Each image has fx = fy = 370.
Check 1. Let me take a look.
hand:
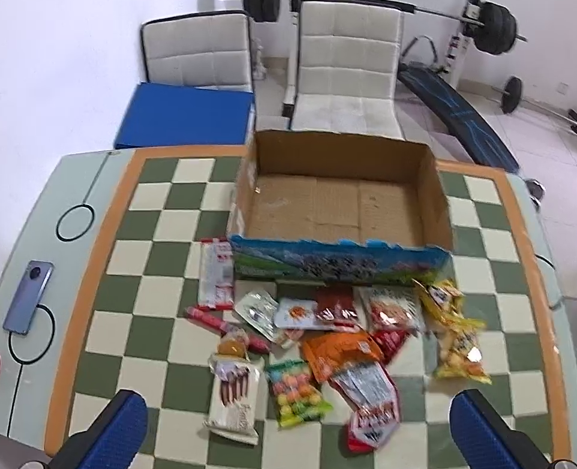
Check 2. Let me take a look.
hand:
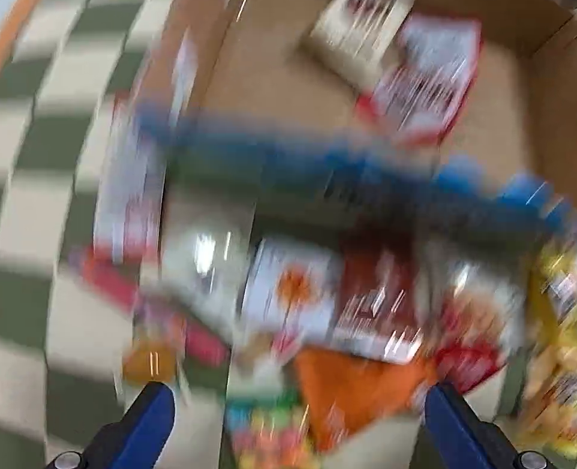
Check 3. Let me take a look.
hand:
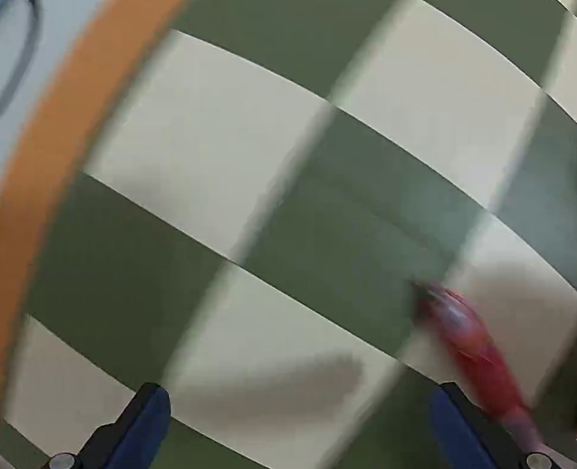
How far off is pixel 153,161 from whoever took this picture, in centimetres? ~14.2 cm.
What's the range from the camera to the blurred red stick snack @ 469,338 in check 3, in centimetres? ~13.1 cm.
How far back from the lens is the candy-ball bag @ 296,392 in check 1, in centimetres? ~45.8 cm.
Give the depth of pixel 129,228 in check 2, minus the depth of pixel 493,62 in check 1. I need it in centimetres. -184.0 cm.
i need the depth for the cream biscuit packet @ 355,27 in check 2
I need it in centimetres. ~26.7 cm.
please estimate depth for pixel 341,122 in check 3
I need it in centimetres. ~14.2 cm.
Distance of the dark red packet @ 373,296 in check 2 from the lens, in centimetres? ~25.6 cm.
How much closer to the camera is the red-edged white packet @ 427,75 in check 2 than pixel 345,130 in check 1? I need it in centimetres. 102.8 cm.
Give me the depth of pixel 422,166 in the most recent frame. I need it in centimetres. ~14.2 cm.
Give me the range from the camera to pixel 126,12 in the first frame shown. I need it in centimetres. ~98.1 cm.
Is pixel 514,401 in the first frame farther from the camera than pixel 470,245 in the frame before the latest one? Yes.
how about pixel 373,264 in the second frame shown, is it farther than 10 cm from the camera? Yes.
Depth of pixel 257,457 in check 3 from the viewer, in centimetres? ~14.0 cm.
